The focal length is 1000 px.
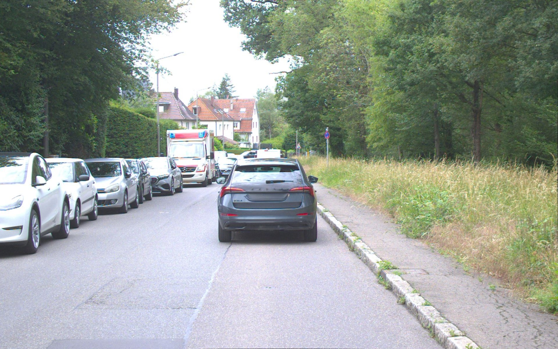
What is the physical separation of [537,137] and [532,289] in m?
20.3

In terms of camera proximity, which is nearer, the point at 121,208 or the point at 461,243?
the point at 461,243

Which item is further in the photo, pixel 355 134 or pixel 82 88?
pixel 355 134

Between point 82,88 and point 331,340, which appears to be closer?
point 331,340

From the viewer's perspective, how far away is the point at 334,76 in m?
57.4

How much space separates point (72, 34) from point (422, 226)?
57.3ft

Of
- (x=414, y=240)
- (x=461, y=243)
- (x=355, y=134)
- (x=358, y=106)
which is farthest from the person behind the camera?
(x=355, y=134)

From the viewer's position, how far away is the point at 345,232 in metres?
19.3

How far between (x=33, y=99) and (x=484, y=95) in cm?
1447

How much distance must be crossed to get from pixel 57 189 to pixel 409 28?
19122 mm

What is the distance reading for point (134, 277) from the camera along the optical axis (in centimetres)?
1247

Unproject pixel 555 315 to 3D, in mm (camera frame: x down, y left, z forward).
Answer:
(1284, -2502, 8939)

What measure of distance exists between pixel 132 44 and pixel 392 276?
92.2 feet

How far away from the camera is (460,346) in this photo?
7.44m

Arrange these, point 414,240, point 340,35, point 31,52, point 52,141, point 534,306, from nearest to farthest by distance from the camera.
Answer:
point 534,306 → point 414,240 → point 31,52 → point 52,141 → point 340,35

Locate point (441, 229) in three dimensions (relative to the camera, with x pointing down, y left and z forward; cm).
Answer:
(89, -251, 1523)

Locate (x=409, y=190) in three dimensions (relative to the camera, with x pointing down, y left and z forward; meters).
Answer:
(0.45, -2.94, 22.23)

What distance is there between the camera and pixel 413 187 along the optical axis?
70.1ft

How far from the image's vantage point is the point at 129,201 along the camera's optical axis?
25779 mm

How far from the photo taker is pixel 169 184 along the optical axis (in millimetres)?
37920

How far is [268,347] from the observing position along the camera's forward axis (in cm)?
787

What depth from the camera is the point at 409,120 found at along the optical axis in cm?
4494

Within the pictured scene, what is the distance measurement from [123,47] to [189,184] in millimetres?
10525
